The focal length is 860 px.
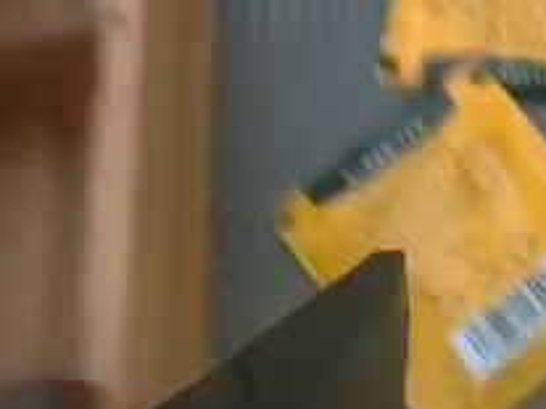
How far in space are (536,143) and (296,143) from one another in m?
0.061

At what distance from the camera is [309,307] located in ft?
0.288

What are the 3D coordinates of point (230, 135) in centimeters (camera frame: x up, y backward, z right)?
(1.8, -22.9, -1.0)

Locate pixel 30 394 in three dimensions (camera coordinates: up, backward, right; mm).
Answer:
(-31, -159, -39)

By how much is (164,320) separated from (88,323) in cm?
1.9

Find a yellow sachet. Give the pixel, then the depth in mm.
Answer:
[481, 257], 197 mm

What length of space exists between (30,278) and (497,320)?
113 millimetres

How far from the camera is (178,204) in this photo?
20.1 cm

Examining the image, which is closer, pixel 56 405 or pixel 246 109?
pixel 56 405

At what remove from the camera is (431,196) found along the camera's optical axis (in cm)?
20.6

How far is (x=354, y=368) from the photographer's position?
7.5 centimetres

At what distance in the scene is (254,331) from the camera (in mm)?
212

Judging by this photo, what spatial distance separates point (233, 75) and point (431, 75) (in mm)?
53

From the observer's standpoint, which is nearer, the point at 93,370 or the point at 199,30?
the point at 93,370

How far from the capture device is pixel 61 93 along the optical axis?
0.219 m

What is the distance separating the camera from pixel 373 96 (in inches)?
8.75

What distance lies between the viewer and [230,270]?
21.8cm

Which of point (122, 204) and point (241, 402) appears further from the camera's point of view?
point (122, 204)
